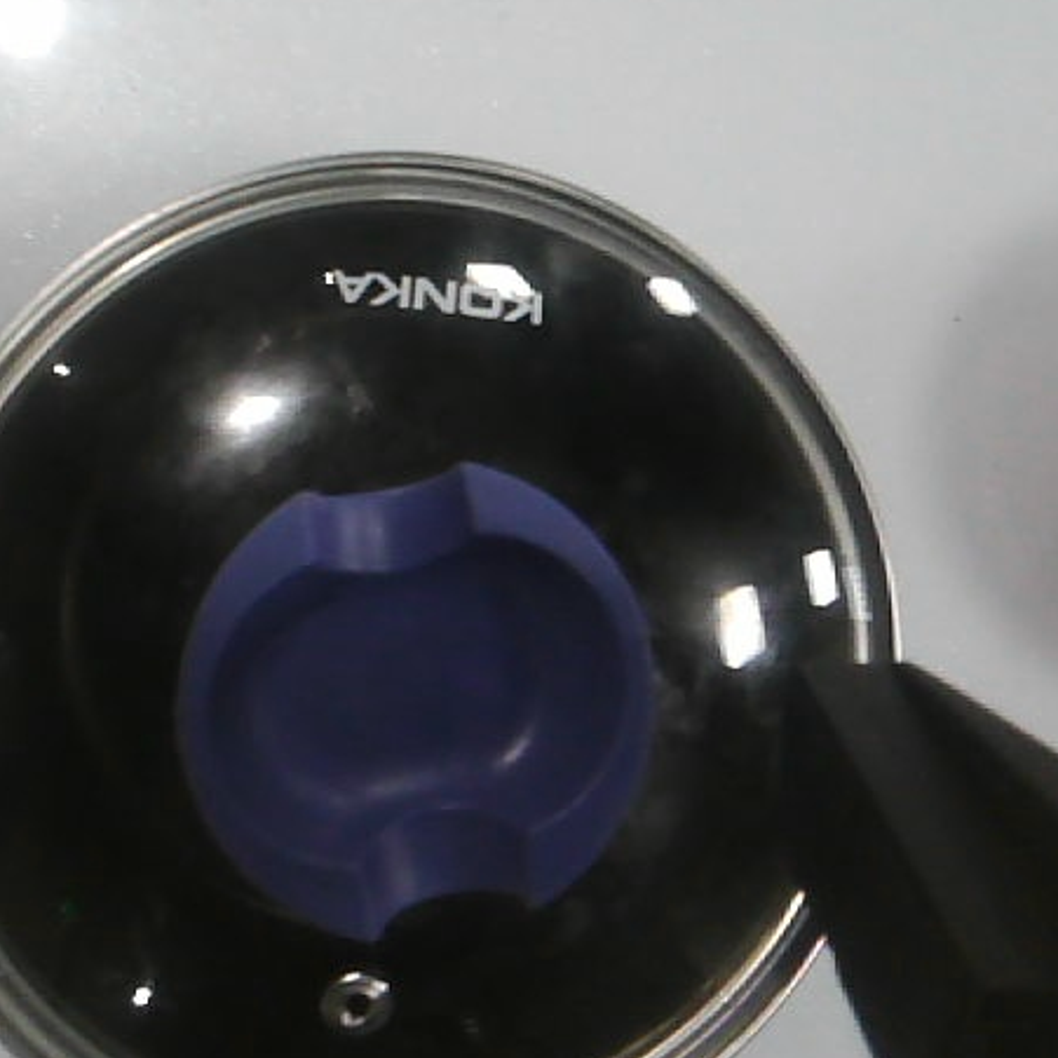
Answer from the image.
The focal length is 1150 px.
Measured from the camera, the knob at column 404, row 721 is 6 inches away.
